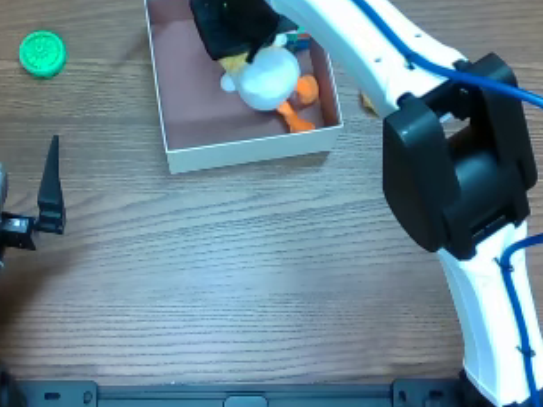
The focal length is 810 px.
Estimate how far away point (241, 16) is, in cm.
76.5
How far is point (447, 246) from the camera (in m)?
0.561
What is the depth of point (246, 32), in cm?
79.9
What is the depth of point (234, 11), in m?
0.769
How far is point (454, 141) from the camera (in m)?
0.584
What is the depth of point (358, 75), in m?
0.587
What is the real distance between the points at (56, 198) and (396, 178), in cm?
30.0
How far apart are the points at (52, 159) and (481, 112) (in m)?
0.374
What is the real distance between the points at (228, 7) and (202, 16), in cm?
5.1
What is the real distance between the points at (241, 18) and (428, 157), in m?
0.297
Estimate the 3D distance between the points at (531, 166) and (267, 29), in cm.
32.7
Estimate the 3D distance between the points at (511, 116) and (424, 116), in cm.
6.6
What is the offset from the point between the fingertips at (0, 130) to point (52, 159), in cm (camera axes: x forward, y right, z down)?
-2.2, 5.3, 2.5
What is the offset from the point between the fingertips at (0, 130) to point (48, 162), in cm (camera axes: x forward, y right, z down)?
-2.5, 5.0, 2.8
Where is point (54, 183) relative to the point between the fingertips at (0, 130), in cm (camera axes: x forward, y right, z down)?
-4.1, 5.9, 4.5
